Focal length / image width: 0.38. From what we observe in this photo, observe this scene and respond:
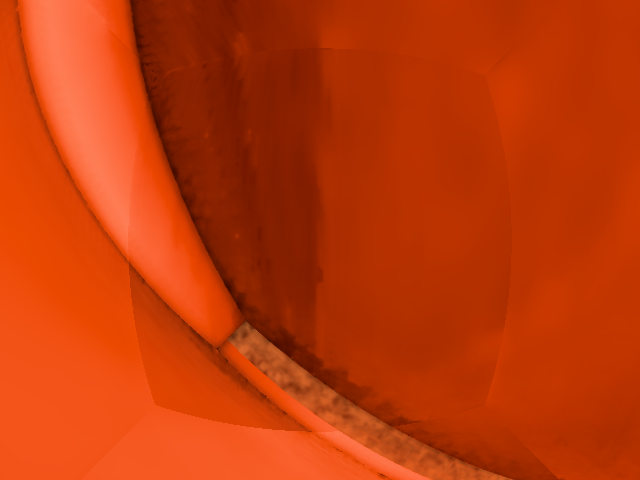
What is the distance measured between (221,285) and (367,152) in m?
0.59

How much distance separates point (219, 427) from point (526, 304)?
0.20 metres

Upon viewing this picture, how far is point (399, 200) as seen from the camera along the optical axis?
0.12 meters

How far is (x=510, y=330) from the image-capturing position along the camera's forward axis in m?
0.12

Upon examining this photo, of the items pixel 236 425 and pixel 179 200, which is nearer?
pixel 236 425

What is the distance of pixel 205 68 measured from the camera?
0.472ft

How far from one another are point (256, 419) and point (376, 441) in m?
0.56

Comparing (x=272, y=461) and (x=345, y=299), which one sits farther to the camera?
(x=345, y=299)

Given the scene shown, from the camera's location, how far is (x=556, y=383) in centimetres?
10.2

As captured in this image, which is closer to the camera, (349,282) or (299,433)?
(349,282)

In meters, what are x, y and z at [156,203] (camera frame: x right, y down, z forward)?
(-0.278, -0.062, 0.347)

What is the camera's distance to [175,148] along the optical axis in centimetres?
27.7

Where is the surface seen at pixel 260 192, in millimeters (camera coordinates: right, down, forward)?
(-51, -41, 203)

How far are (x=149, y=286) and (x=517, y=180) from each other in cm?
53.7

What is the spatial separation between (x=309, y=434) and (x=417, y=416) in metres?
0.28

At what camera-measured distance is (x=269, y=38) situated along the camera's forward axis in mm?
100

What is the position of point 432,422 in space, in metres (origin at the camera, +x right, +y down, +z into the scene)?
(0.206, 0.334, 0.325)

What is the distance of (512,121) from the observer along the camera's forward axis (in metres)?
0.06

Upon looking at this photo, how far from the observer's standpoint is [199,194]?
1.032 ft

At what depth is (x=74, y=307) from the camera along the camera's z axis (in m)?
0.07

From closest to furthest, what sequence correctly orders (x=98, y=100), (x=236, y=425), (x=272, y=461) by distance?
(x=272, y=461) < (x=236, y=425) < (x=98, y=100)

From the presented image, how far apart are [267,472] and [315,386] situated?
0.65 m

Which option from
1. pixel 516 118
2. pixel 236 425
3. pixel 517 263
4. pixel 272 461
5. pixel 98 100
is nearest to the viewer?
pixel 516 118
